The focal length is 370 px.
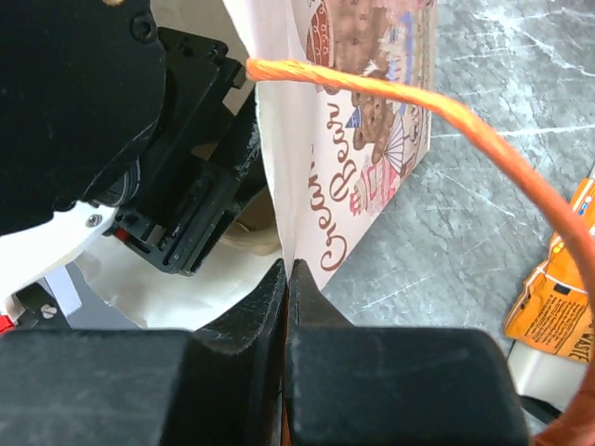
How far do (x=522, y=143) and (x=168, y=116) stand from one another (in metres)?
0.346

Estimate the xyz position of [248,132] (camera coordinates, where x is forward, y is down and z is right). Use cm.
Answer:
(16.7, -4.1, -2.6)

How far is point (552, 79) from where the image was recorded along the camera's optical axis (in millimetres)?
345

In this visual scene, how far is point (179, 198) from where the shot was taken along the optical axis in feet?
0.523

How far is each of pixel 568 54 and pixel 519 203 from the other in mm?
145

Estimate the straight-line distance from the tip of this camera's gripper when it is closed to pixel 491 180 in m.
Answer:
0.303

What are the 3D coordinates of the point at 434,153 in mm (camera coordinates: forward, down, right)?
(375, -69, 134)

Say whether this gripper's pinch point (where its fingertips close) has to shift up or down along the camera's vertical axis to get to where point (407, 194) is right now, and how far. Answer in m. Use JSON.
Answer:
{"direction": "up", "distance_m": 0.046}

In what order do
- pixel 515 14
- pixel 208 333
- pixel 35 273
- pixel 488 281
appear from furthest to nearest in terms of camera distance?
pixel 488 281
pixel 515 14
pixel 35 273
pixel 208 333

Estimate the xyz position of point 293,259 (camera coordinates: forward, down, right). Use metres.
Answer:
(0.136, 0.014, -0.004)

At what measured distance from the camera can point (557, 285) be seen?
1.099ft

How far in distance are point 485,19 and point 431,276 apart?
0.859 feet

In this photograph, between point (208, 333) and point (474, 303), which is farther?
point (474, 303)

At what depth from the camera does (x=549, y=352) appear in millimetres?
360

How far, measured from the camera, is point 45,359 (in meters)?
0.032

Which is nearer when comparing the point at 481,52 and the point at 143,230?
the point at 143,230

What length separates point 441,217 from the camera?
38.7 centimetres

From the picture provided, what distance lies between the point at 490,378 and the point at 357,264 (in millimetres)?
385

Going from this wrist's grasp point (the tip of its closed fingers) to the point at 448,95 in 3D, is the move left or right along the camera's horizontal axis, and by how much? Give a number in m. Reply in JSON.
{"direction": "right", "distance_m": 0.149}

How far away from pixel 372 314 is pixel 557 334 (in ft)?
0.593

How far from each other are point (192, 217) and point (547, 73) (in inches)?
14.38

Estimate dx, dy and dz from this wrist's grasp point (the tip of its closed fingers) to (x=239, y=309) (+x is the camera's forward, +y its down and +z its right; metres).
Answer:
(-0.057, 0.004, -0.011)

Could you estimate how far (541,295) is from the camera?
0.346 meters

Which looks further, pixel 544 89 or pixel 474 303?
pixel 474 303

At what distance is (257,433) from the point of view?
0.069 m

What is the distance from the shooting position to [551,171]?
0.362 m

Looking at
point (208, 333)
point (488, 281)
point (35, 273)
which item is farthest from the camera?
point (488, 281)
